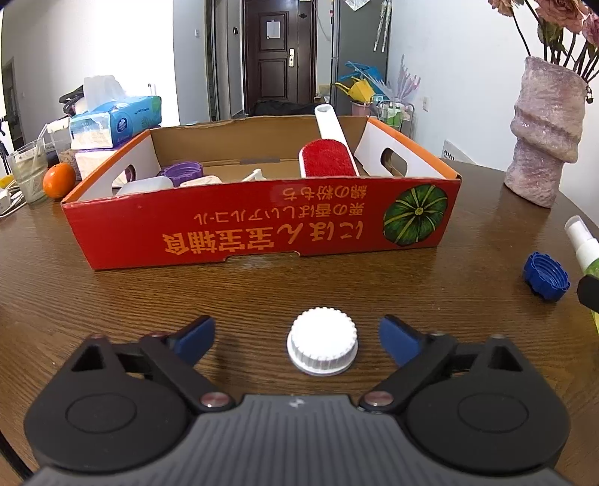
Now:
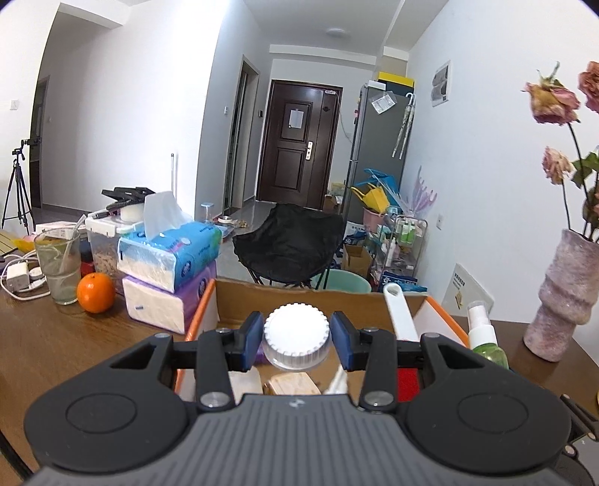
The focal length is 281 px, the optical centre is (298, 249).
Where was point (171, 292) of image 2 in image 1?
[111, 147]
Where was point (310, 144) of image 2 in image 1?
[291, 51]
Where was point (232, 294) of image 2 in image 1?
[166, 139]
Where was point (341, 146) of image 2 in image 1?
[323, 48]
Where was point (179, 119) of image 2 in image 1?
[149, 51]
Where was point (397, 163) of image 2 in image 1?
[379, 56]
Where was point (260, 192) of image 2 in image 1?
[248, 105]
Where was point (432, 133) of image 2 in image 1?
[410, 22]
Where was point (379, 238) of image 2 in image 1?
hidden
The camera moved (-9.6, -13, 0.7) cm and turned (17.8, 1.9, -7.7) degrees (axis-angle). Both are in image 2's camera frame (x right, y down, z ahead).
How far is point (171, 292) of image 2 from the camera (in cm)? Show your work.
Same point in image 1: (111, 147)
Lens distortion: too large to triangulate
Depth ≈ 32.4 cm
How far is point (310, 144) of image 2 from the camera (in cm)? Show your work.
Same point in image 1: (291, 51)
Lens distortion: too large to triangulate
Depth ≈ 433.3 cm
